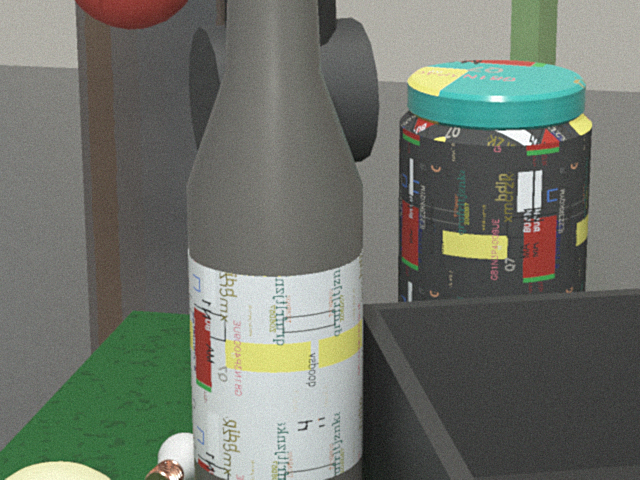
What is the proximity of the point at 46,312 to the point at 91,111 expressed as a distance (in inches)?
40.04

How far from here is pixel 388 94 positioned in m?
5.127

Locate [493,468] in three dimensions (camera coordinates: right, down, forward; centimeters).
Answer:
(6.8, 8.9, 71.6)

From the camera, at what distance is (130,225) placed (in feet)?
8.188

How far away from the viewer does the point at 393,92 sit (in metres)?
5.151

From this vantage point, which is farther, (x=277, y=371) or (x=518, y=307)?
(x=518, y=307)

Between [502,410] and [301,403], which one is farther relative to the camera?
[502,410]

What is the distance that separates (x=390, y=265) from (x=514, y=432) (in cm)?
295.3

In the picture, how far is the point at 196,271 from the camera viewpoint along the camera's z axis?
615 mm

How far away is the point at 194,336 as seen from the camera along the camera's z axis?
626 mm

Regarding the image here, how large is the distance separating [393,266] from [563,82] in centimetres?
287.9

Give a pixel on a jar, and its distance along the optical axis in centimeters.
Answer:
[493,181], 76.4 centimeters

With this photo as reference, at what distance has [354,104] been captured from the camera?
26.94 inches

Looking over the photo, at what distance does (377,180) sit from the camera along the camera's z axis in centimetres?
427.0

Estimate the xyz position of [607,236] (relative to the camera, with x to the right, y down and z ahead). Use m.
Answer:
(0.605, -0.007, 3.844)

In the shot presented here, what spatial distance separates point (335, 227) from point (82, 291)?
9.696 feet

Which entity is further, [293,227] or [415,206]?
[415,206]

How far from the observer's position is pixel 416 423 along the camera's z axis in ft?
1.940
